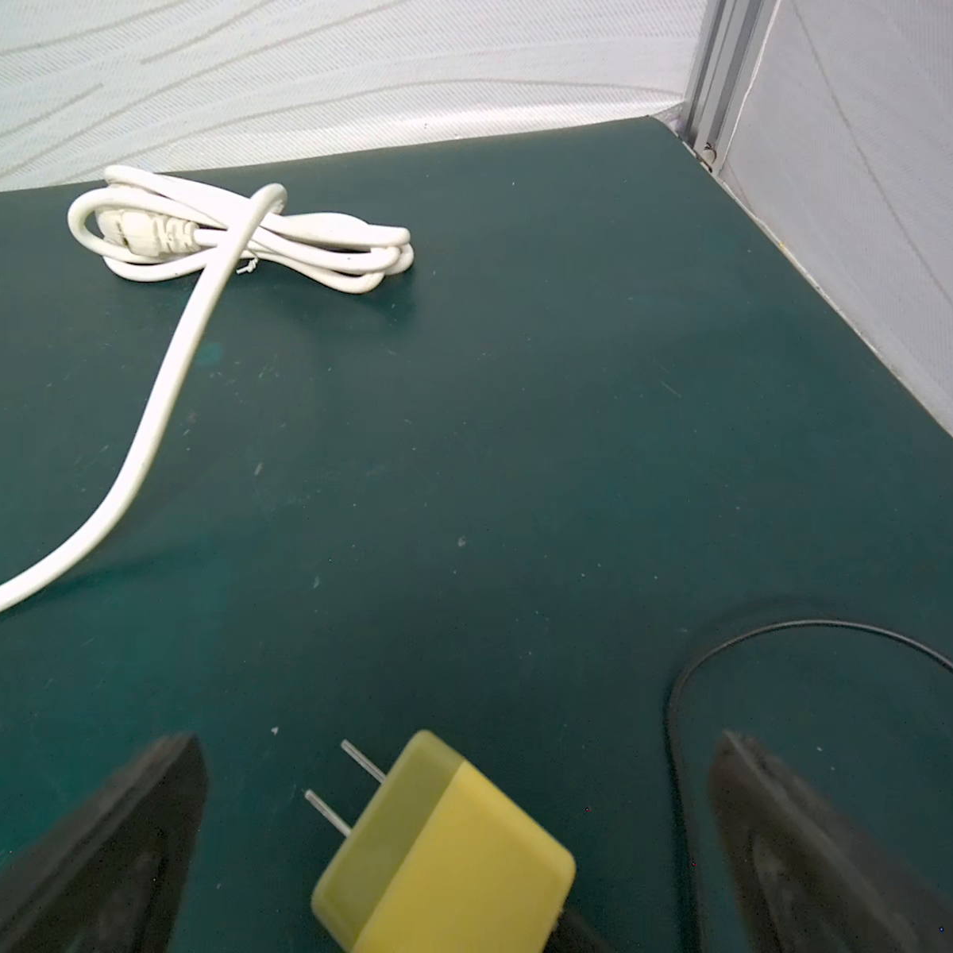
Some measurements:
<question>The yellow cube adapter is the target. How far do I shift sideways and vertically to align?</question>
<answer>0.001 m right, then 0.035 m down</answer>
